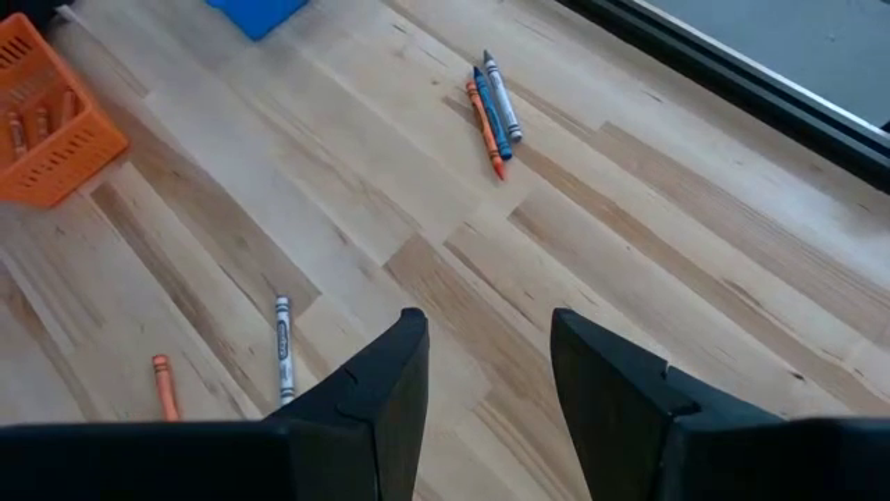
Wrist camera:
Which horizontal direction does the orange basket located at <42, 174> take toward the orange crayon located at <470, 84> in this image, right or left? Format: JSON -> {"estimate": "right"}
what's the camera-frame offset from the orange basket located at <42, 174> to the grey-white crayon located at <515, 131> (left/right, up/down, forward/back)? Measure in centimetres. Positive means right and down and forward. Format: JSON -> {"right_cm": 38.8, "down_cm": -3.1, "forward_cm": -1.4}
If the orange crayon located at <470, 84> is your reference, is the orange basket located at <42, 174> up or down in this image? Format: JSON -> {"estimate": "down"}
